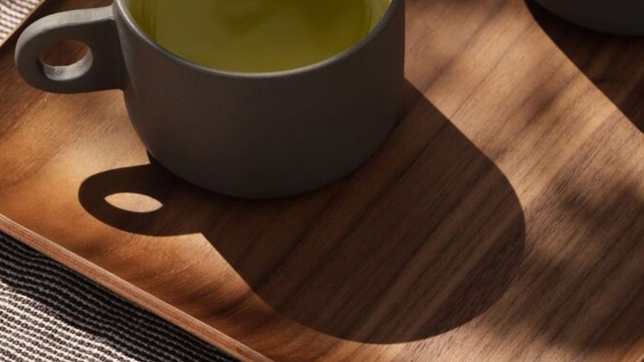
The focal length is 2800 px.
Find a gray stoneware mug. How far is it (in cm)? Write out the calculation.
Position in the image: (238, 104)
Opposite edges: (26, 29), (402, 70)
Size in the image = √((402 − 26)² + (70 − 29)²) = 378 px
Real size ≈ 10.7 cm
Depth = focal length × real size ÷ size in the image = 2800 × 10.7 ÷ 378 = 79.3 cm
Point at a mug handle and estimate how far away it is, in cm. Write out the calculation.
Position in the image: (82, 68)
Opposite edges: (14, 55), (118, 48)
Size in the image = √((118 − 14)² + (55 − 48)²) = 104 px
Real size ≈ 3.0 cm
Depth = focal length × real size ÷ size in the image = 2800 × 3.0 ÷ 104 = 80.8 cm
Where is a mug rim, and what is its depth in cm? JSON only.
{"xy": [293, 70], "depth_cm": 76.1}
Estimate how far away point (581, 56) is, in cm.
83.4
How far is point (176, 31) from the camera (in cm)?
79.7
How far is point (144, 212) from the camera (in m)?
0.815
